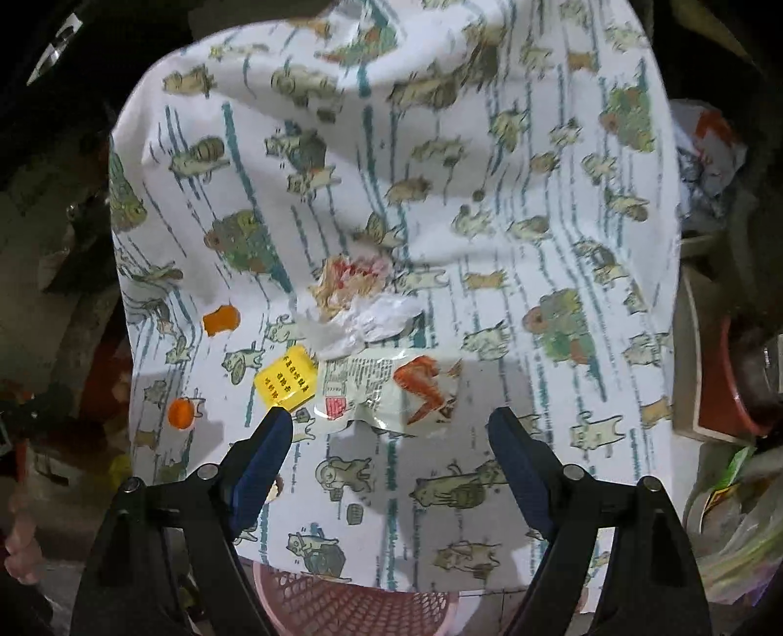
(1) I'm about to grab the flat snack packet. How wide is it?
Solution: 2.6 inches
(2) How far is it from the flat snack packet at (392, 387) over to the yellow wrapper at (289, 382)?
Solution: 3.6 inches
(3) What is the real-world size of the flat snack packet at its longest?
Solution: 4.4 inches
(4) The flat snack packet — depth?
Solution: 8.7 inches
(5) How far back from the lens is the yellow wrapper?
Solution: 9.7 inches
